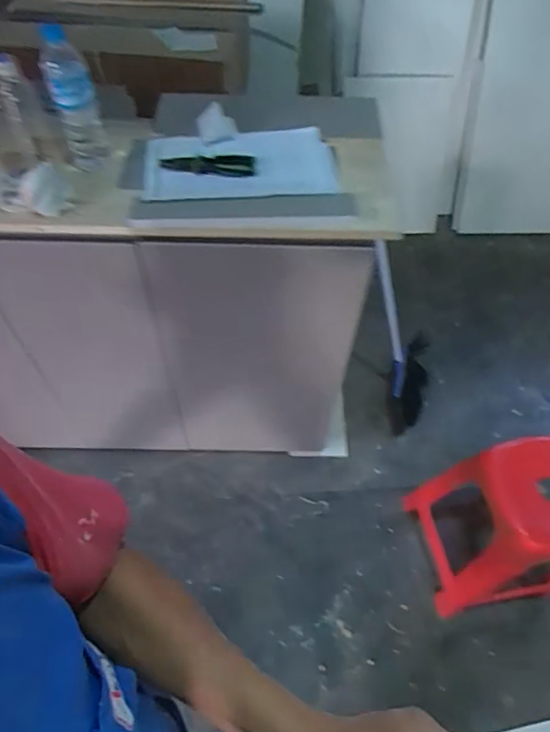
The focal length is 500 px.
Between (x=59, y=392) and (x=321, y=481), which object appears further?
(x=321, y=481)

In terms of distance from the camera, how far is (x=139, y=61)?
1.319 m

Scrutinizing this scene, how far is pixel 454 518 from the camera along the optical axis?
143.9cm

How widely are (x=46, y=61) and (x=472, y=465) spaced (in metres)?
1.178

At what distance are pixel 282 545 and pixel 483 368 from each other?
0.960 metres

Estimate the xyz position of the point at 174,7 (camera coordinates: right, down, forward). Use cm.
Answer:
(-30.7, -109.4, 152.6)

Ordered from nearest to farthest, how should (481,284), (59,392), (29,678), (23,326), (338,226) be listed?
1. (29,678)
2. (338,226)
3. (23,326)
4. (59,392)
5. (481,284)

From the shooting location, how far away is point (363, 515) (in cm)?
145.3

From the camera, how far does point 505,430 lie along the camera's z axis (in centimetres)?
166.1

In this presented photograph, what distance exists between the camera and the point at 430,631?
4.249ft

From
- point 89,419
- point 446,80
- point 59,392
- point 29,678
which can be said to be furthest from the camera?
point 446,80

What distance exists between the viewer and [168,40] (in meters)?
1.442

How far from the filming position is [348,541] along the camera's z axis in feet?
4.634

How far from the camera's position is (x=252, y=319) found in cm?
95.1

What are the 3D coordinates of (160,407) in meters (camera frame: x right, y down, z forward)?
(-0.276, 0.099, 1.211)

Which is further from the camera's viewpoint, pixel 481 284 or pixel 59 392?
pixel 481 284

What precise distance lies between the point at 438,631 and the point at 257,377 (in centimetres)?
83.6

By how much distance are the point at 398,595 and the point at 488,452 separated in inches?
18.83

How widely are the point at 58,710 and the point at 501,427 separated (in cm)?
166.4

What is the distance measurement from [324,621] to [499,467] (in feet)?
1.971

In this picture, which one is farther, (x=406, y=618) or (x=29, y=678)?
(x=406, y=618)

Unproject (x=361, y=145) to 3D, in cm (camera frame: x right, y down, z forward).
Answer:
(16.1, -40.8, 92.6)

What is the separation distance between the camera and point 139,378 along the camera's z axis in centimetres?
110.0
